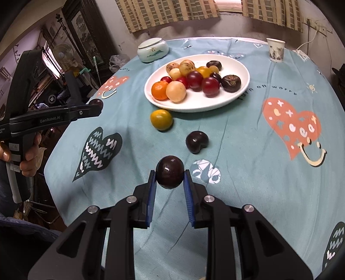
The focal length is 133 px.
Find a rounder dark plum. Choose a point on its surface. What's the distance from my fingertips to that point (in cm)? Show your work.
Where the fingertips would meet: at (171, 177), depth ~ 12.9 cm
Rounder dark plum: at (169, 172), depth ~ 10.9 cm
Ahead = object depth - fingertip depth = 10.9 - 12.9 = -2.0 cm
Right of the fingertips ~ -0.2 cm
Down from the fingertips ~ -1.0 cm
Straight-line distance = sqrt(ahead**2 + right**2 + down**2) = sqrt((-2.0)**2 + (-0.2)**2 + (-1.0)**2) = 2.2 cm
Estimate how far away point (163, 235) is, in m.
0.148
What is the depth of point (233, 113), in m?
0.224
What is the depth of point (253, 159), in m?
0.171
